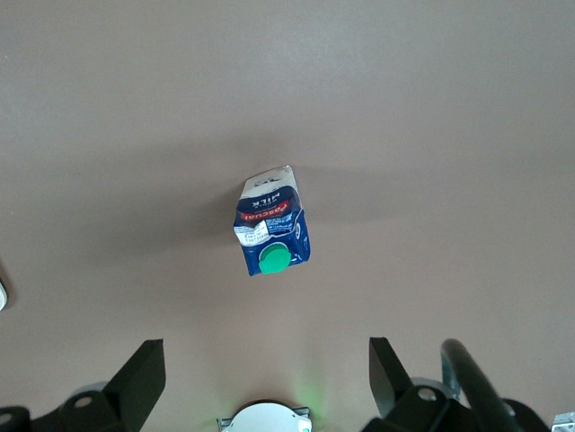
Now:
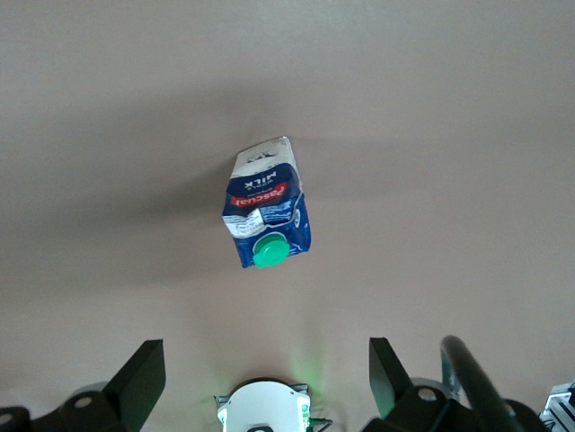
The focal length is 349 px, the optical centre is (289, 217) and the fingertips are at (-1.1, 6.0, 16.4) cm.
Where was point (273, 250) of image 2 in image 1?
[276, 258]
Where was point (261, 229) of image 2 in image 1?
[267, 239]
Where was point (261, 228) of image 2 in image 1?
[267, 237]
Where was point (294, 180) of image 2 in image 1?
[295, 199]
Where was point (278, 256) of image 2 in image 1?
[280, 264]
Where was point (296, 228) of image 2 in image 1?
[296, 239]
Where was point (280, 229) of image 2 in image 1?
[283, 239]
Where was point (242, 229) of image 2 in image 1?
[250, 238]
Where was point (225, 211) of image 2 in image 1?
[235, 223]
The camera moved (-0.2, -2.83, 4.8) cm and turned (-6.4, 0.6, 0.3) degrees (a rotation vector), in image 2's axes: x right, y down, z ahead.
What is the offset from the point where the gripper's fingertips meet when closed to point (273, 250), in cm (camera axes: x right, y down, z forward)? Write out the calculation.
Match in image 1: (276, 258)
Lens distortion: small
Corrected for the turn = (276, 258) rotated by (6.4, -0.6, -0.3) degrees = (273, 219)
Disparity in y = 219 − 250 = -31 px
Pixels from centre = 219 − 217 = 2 px
Depth = (focal length × move down − pixels from centre × move ahead) ÷ disparity = (349 × (-2.83) − 2 × 4.8) ÷ (-31) = (-987.67 − 9.6) ÷ (-31) = -997.27 ÷ (-31) = 32.2 cm
Right of the camera = (x − centre x) × depth ÷ focal length = (273 − 289) × 32.2 ÷ 349 = -1.5 cm
Down from the camera = (y − centre y) × depth ÷ focal length = (250 − 217) × 32.2 ÷ 349 = 3.0 cm
From the fingertips = (right, down, depth) − fingertips = (-1.5, 3.0, 32.2) − (-1.1, 6.0, 16.4) = (-0.4, -3.0, 15.8) cm
Between the fingers? no
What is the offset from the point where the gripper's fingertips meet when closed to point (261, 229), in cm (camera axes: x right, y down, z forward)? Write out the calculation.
Match in image 1: (267, 239)
Lens distortion: small
Corrected for the turn = (267, 239) rotated by (6.4, -0.6, -0.3) degrees = (263, 200)
Disparity in y = 200 − 229 = -29 px
Pixels from centre = 200 − 217 = -17 px
Depth = (focal length × move down − pixels from centre × move ahead) ÷ disparity = (349 × (-2.83) − (-17) × 4.8) ÷ (-29) = (-987.67 − (-81.6)) ÷ (-29) = -906.07 ÷ (-29) = 31.2 cm
Right of the camera = (x − centre x) × depth ÷ focal length = (261 − 289) × 31.2 ÷ 349 = -2.5 cm
Down from the camera = (y − centre y) × depth ÷ focal length = (229 − 217) × 31.2 ÷ 349 = 1.1 cm
From the fingertips = (right, down, depth) − fingertips = (-2.5, 1.1, 31.2) − (-1.1, 6.0, 16.4) = (-1.4, -4.9, 14.8) cm
Between the fingers? no
